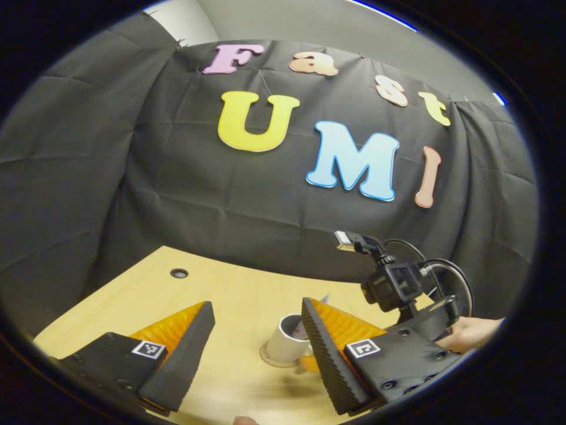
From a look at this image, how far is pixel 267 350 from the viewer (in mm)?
316

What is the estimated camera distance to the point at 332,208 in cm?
80.1

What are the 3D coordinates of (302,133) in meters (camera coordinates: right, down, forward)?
(0.095, -0.398, 0.776)

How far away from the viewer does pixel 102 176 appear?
1.885 ft

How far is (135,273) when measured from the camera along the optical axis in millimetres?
440

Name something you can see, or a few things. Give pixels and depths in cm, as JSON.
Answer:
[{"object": "thin round coaster", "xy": [269, 357], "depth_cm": 30.4}, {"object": "cup", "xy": [285, 339], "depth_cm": 27.8}]

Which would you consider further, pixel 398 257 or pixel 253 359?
pixel 398 257

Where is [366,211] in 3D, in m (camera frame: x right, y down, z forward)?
(0.380, -0.007, 0.800)

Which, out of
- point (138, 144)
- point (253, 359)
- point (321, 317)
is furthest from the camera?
point (138, 144)

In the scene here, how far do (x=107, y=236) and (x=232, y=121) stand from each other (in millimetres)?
959

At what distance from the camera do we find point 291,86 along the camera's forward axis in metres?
0.748

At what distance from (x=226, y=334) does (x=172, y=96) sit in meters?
1.176

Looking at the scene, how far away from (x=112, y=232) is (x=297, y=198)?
3.325 feet

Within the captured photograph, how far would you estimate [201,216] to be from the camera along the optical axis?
2.534ft

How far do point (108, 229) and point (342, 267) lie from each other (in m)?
1.241

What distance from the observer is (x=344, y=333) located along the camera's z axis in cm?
8.7

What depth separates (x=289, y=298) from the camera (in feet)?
1.896

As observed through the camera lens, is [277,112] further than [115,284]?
Yes
